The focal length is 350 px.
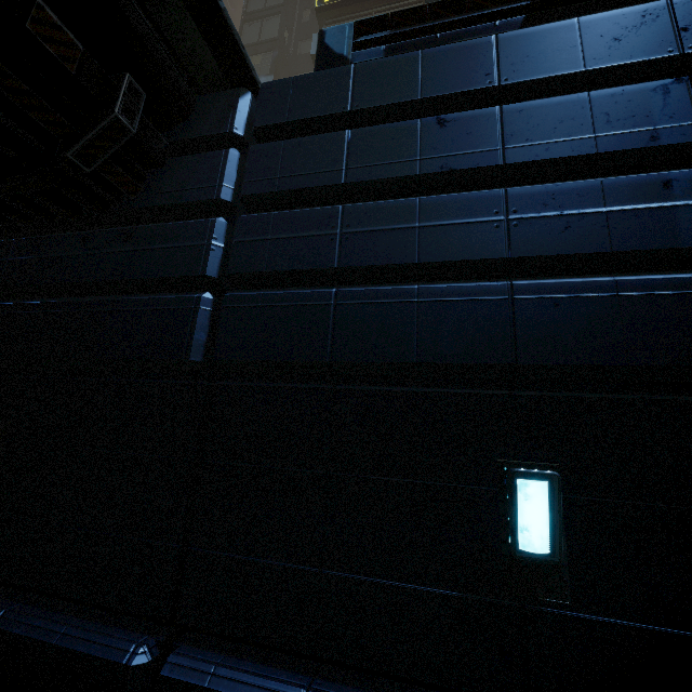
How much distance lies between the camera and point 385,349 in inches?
117

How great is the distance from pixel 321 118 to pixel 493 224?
7.62 feet

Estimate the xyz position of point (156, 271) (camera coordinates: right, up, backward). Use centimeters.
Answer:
(-210, 82, -383)

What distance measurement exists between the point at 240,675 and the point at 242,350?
2548 mm

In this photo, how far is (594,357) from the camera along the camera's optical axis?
256cm

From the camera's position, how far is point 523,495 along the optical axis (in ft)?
8.20

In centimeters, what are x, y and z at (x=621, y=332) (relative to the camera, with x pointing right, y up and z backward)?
(204, 10, -256)

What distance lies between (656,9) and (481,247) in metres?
2.86

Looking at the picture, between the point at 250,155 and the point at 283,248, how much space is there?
137cm

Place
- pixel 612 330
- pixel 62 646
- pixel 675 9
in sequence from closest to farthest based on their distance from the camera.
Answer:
pixel 612 330, pixel 62 646, pixel 675 9

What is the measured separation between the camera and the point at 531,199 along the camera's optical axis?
3.01 m

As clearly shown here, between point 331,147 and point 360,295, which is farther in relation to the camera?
point 331,147

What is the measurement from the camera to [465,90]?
3492 mm

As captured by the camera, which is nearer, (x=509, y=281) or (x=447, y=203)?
(x=509, y=281)

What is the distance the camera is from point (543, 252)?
2.86 metres

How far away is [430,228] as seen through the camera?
3.17 metres

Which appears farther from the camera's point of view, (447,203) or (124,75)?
(124,75)

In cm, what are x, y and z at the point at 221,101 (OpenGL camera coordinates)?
(-157, 307, -434)

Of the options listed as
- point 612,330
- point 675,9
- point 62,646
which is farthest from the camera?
point 675,9

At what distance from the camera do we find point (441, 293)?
9.77ft

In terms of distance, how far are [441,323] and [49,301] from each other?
454 centimetres

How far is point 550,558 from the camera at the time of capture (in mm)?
2434

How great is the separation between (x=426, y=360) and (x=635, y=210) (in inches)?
80.8
